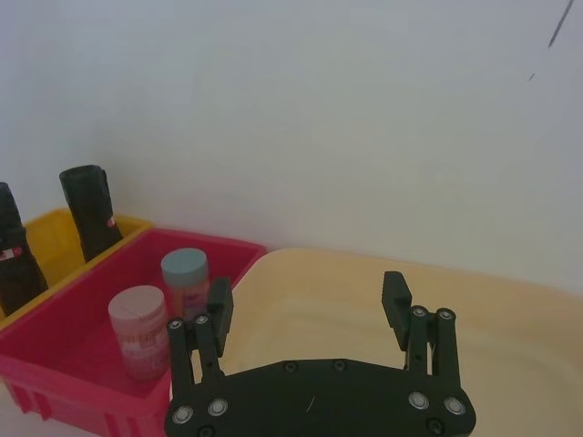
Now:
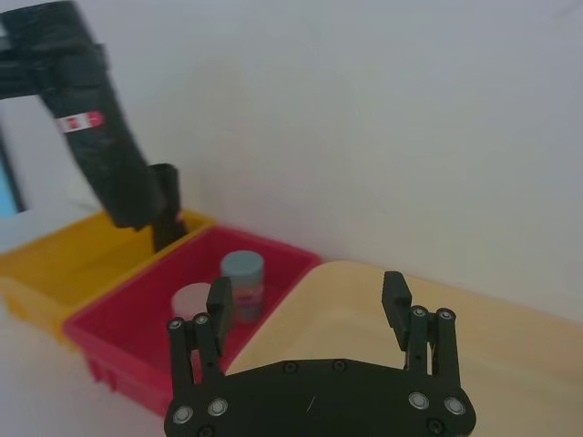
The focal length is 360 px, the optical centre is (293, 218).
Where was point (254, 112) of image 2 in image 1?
[183, 102]
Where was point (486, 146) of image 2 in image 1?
[415, 120]
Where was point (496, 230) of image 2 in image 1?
[431, 202]
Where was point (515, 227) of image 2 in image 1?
[447, 197]
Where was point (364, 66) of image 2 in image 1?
[292, 47]
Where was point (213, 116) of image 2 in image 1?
[138, 110]
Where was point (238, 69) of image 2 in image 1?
[160, 58]
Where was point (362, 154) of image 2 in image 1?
[297, 138]
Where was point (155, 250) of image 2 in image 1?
[86, 259]
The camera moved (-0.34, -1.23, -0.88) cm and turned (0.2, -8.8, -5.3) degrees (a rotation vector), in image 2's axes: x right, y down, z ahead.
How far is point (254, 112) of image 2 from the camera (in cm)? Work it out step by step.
In image 1: (183, 102)
Lens distortion: small
With the camera's turn undone = (183, 102) rotated by (-0.2, 8.8, 5.3) degrees = (252, 100)
Shift in y = 100 - 112 = -12 px
Pixels from centre = 100 - 218 = -118 px
Depth = (focal length * move down - pixels from centre * move ahead) / shift = (360 * (-1.23) - (-118) * (-0.88)) / (-12) = (-442.8 - 103.84) / (-12) = -546.64 / (-12) = 45.6 cm
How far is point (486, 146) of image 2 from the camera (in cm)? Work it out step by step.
In image 1: (415, 120)
Lens distortion: small
With the camera's turn undone = (415, 120) rotated by (-0.2, 8.8, 5.3) degrees = (490, 130)
Shift in y = 130 - 146 = -16 px
Pixels from centre = 130 - 218 = -88 px
Depth = (focal length * move down - pixels from centre * move ahead) / shift = (360 * (-1.23) - (-88) * (-0.88)) / (-16) = (-442.8 - 77.44) / (-16) = -520.24 / (-16) = 32.5 cm
